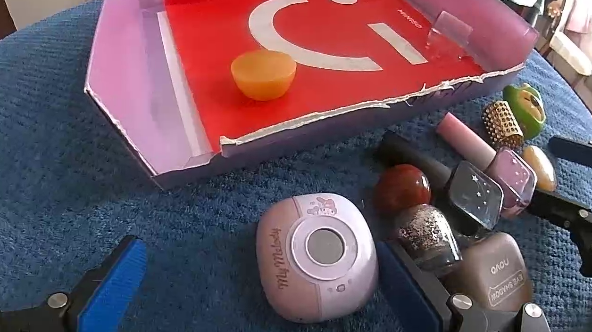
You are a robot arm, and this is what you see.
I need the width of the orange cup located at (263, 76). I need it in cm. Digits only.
3.6

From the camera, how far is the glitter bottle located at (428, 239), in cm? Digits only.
9.8

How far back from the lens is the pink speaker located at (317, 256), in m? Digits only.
0.096

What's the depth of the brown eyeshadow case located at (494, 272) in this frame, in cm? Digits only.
9.1

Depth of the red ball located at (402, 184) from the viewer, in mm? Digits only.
116

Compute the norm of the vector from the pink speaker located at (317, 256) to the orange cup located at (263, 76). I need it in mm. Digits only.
103

